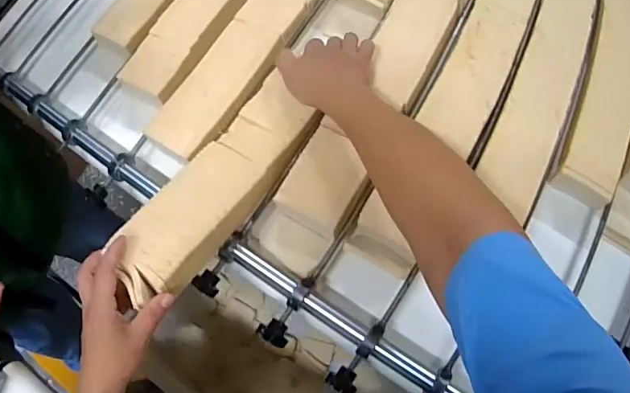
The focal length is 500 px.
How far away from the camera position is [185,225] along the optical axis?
1.573 ft

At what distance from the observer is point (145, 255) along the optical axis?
1.489 feet

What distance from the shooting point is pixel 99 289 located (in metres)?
0.42

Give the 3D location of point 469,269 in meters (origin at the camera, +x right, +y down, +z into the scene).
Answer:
(0.105, 0.048, 0.318)

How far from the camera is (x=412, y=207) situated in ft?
1.29

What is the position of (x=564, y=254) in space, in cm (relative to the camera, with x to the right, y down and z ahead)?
(30.7, 7.2, 54.4)

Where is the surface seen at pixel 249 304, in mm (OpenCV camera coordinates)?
(-167, 289, 1294)

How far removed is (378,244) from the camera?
581 mm

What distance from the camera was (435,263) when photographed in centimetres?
36.5

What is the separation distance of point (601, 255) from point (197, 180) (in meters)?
0.49

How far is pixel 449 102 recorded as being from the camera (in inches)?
22.14

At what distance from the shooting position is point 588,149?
524 millimetres

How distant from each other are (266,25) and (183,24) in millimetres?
120

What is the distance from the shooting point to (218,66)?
612 millimetres
